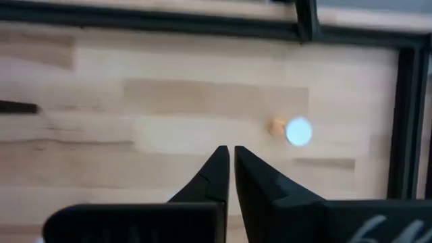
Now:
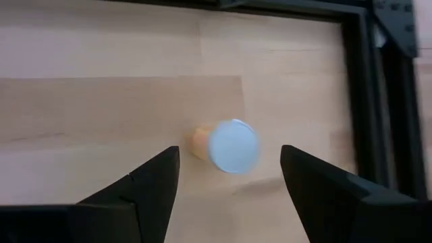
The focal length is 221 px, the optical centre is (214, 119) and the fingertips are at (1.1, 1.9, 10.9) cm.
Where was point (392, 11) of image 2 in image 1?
out of view
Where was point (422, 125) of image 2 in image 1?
out of view
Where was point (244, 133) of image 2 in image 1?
[304, 126]
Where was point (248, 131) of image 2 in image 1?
[307, 125]
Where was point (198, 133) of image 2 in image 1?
[275, 122]
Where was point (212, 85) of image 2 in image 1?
[288, 92]
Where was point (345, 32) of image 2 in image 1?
[401, 58]
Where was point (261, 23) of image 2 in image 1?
[332, 52]
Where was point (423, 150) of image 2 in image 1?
out of view
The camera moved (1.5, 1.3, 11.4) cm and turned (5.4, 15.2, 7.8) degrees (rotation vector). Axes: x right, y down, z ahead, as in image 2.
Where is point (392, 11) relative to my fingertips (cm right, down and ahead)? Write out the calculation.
Match in image 1: out of view, so can't triangulate
Depth by eye ≈ 21.2 cm
Right of the camera ≈ 17.4 cm
Down from the camera ≈ -10.6 cm
From the fingertips = (right, down, depth) − fingertips = (17.4, -10.6, 21.2) − (1.1, 1.9, 10.9) = (16.3, -12.5, 10.3) cm
If I closed now, would that point be between the fingertips? no
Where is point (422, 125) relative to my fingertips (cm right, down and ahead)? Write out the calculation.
Match in image 1: out of view, so can't triangulate
Depth by eye ≈ 21.9 cm
Right of the camera ≈ 21.0 cm
Down from the camera ≈ 0.7 cm
From the fingertips = (right, down, depth) − fingertips = (21.0, 0.7, 21.9) − (1.1, 1.9, 10.9) = (19.9, -1.2, 11.0) cm
If I closed now, would that point be between the fingertips? no
